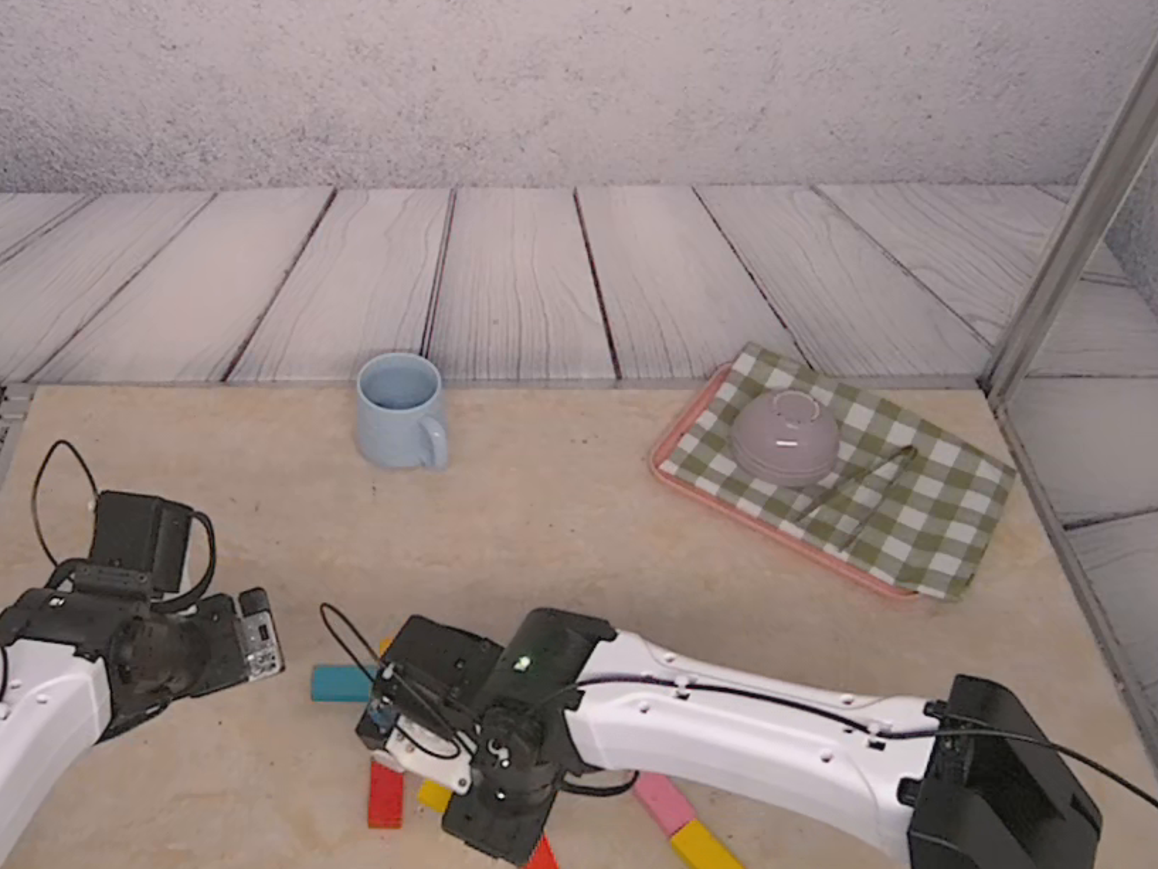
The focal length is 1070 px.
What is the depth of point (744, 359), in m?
1.24
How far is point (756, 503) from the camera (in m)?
1.11
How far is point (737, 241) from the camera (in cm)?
113.4
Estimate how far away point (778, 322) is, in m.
1.21
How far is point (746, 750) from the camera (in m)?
0.52
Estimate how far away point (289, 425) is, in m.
1.21
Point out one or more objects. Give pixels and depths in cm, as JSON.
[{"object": "pink upside-down bowl", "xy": [783, 438], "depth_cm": 112.5}, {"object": "metal serving tongs", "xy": [900, 457], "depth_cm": 115.8}, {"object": "green white checkered cloth", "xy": [907, 505], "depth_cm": 111.4}]
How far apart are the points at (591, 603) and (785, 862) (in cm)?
28.7
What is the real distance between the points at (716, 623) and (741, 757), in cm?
52.2
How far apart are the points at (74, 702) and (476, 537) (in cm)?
59.3
